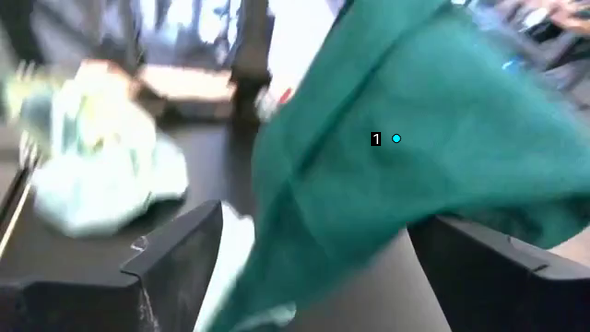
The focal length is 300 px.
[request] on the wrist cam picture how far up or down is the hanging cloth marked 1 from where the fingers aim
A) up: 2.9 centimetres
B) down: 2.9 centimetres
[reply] A) up: 2.9 centimetres
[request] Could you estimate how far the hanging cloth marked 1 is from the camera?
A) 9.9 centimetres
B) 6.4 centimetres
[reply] A) 9.9 centimetres
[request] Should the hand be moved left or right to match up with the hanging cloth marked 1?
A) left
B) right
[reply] B) right
